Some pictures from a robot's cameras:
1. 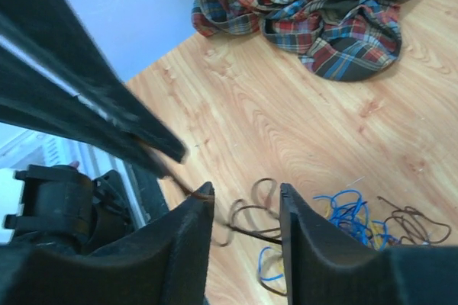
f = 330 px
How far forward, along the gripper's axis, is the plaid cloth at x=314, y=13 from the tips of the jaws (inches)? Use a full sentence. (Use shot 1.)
Along the gripper's pointing direction, the plaid cloth at x=314, y=13 lies ahead of the fingertips by 13.3 inches.
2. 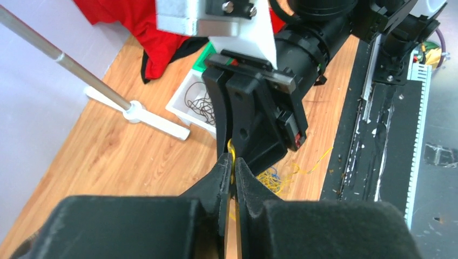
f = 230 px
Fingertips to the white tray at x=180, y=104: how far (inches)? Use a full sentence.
From the end effector fingertips to the white tray at x=180, y=104 it is 17.7 inches.
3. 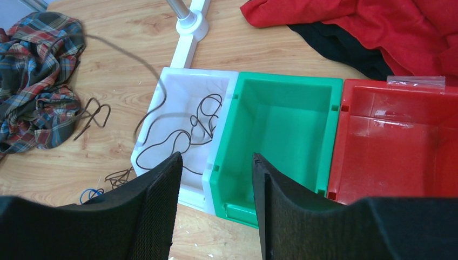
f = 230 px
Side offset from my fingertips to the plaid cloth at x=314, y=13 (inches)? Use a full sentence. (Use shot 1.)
Centering the tool tip on the plaid cloth at x=314, y=13 calls for a sideways translation of 3.0 inches right.
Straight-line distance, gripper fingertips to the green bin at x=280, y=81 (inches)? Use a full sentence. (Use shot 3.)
The gap between the jaw tips and the green bin at x=280, y=81 is about 6.2 inches.
